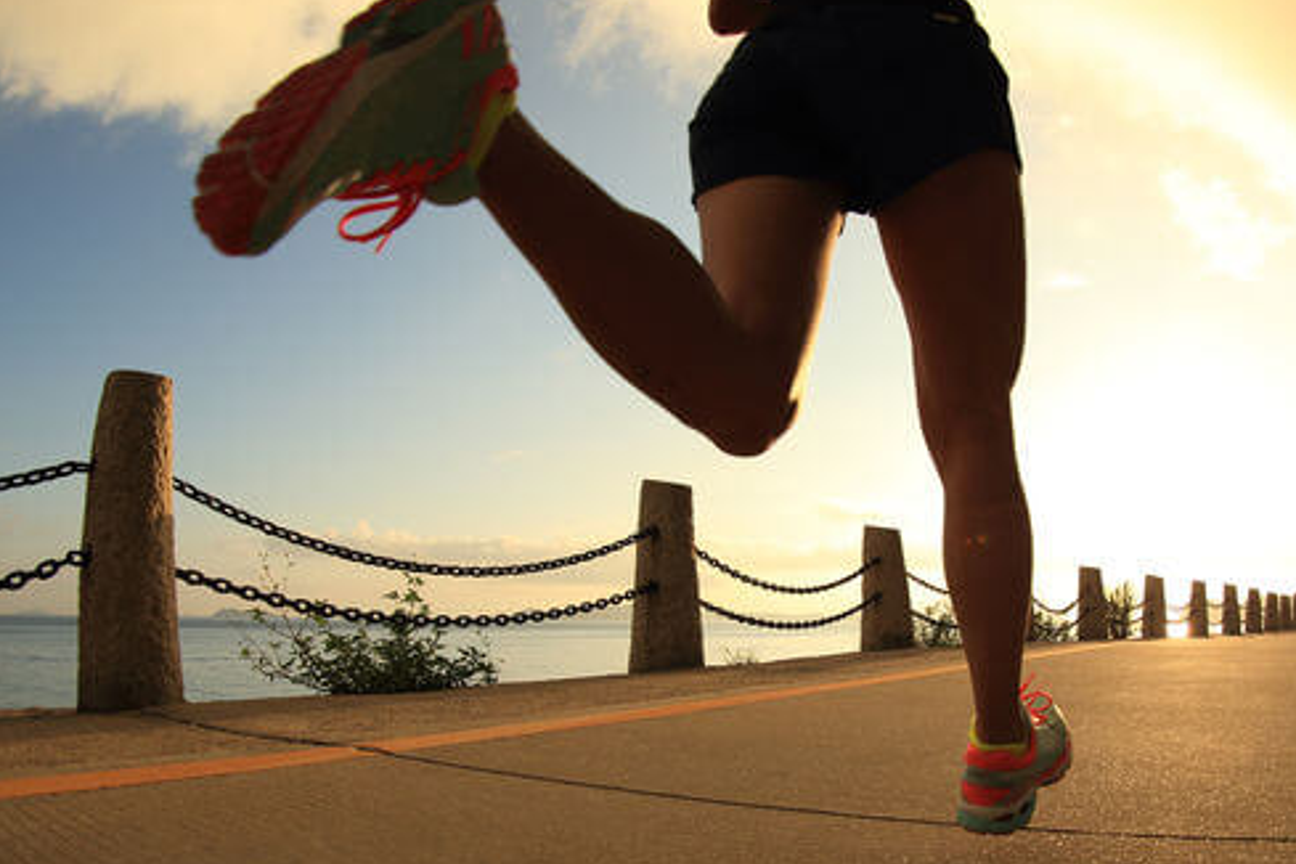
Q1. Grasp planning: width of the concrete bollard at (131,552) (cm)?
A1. Somewhere near 20.6 cm.

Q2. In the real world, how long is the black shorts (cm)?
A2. Somewhere around 30.4 cm.

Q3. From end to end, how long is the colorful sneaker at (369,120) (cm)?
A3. Roughly 26.3 cm at its longest.

